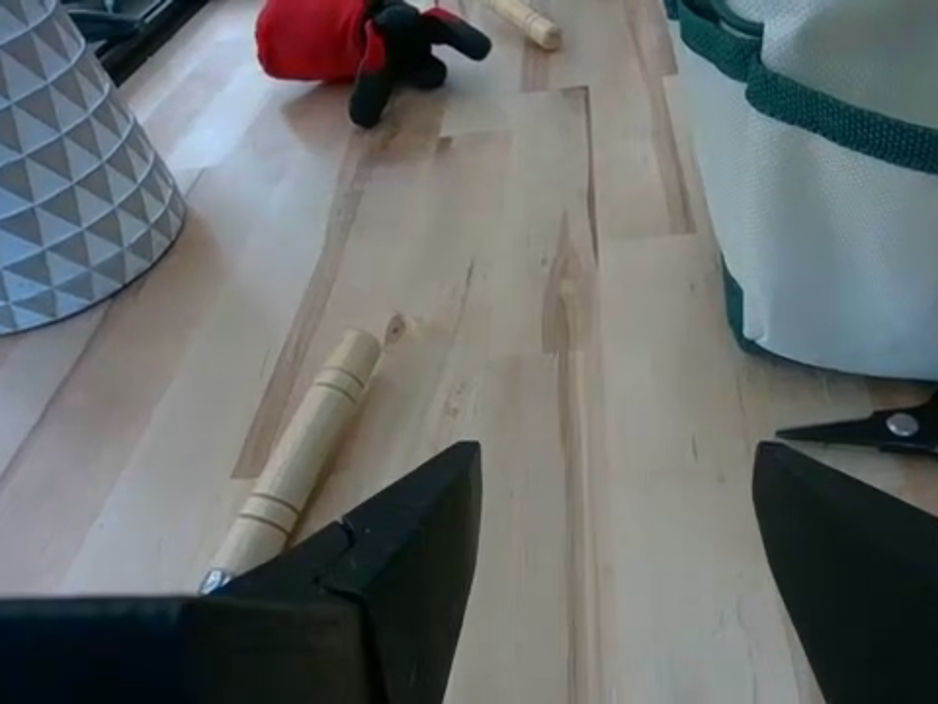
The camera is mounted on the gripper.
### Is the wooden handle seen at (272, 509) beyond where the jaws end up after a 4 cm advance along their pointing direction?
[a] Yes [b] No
[a] Yes

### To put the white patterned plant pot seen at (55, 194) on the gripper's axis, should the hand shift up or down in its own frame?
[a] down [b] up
[b] up

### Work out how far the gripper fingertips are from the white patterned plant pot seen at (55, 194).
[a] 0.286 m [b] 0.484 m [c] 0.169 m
[a] 0.286 m

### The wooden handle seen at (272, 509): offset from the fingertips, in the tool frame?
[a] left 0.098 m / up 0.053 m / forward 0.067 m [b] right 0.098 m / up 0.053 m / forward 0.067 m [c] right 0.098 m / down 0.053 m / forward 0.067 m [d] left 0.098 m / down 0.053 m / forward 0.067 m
[d] left 0.098 m / down 0.053 m / forward 0.067 m

